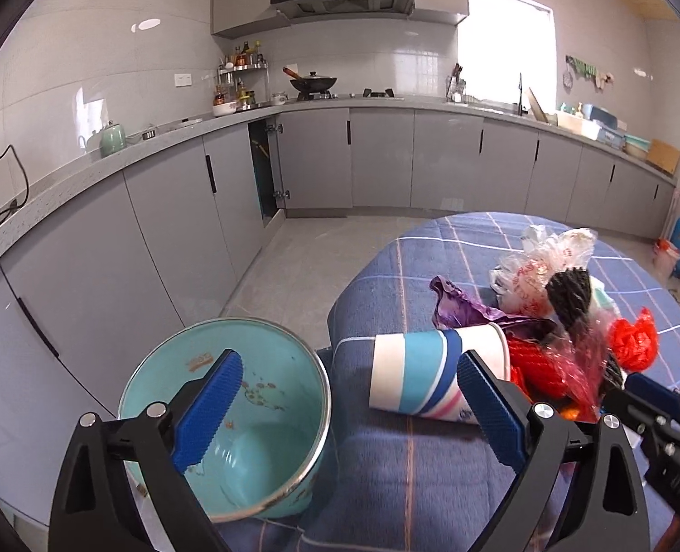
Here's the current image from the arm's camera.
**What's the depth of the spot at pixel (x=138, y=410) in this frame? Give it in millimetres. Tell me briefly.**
Looks like 218 mm.

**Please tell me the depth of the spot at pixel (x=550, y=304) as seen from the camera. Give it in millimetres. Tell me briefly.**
It's roughly 193 mm from the lens.

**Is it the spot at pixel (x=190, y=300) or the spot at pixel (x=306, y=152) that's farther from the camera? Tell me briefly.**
The spot at pixel (x=306, y=152) is further.

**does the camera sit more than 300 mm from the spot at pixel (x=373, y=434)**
Nope.

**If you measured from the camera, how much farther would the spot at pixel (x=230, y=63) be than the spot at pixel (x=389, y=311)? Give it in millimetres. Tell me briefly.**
Just about 1236 mm.

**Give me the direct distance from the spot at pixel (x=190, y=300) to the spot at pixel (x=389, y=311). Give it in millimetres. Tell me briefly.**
I get 817 mm.

